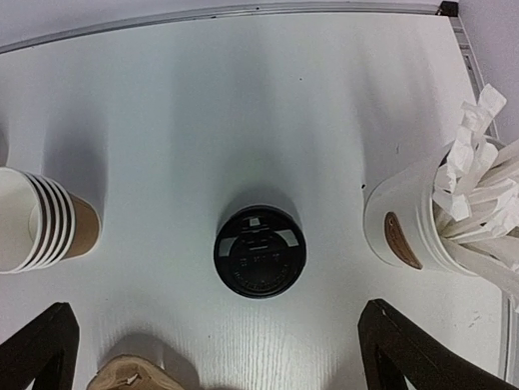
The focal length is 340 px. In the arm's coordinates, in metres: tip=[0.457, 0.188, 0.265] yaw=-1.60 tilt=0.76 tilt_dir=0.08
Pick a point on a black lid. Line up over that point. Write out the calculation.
Black lid: pixel (259, 245)
Spot straight below the gripper: (244, 275)
Gap right in the picture ≈ 0.015 m
Gap up in the picture ≈ 0.028 m
Picture right, in the arm's axes = (cos(yaw), sin(yaw)) = (cos(-1.60), sin(-1.60)) = (-0.029, -1.000)
Picture up, in the arm's axes = (-sin(yaw), cos(yaw)) = (1.000, -0.029)
Move = gap right × picture right + gap up × picture up = 0.015 × (-0.029, -1.000) + 0.028 × (1.000, -0.029) = (0.028, -0.016) m
Target = tip + move = (0.457, 0.188) + (0.028, -0.016) = (0.485, 0.172) m
Distance to move = √(0.028² + (-0.016)²) = 0.032 m
Lined up to begin with (within 0.02 m)? 0.032 ≥ 0.02, so no
